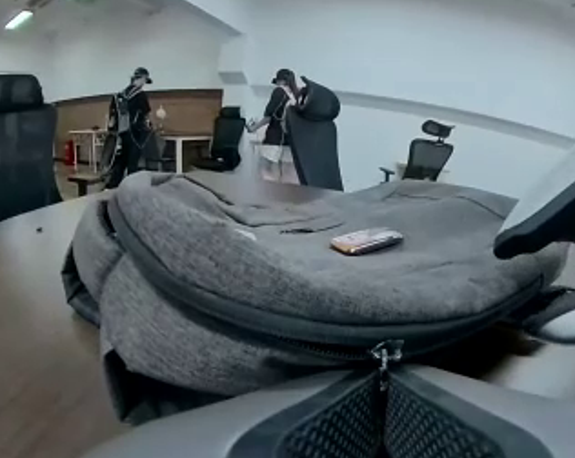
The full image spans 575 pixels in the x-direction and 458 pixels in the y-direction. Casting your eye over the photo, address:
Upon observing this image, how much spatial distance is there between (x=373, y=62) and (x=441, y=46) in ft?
2.660

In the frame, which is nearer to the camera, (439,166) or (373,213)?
(373,213)

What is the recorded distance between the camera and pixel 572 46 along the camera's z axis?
1733 mm

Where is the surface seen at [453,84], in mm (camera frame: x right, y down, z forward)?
(1792, -1709, 2539)

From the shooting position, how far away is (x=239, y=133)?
11.524 ft

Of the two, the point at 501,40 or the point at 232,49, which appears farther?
the point at 232,49

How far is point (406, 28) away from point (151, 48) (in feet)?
12.074

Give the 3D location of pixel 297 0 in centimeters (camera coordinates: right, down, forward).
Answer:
(-5.9, -281.9, 293.1)

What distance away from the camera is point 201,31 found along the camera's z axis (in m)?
3.526

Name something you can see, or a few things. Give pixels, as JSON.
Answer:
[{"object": "bag", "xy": [264, 268]}]

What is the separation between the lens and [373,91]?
2941 mm

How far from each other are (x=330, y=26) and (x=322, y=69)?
548 mm

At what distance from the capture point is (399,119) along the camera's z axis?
2942 millimetres

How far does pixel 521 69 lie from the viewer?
213.6cm

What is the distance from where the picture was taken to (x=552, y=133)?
2.185 metres

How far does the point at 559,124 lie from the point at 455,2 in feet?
6.361

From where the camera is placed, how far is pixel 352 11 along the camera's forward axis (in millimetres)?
2730
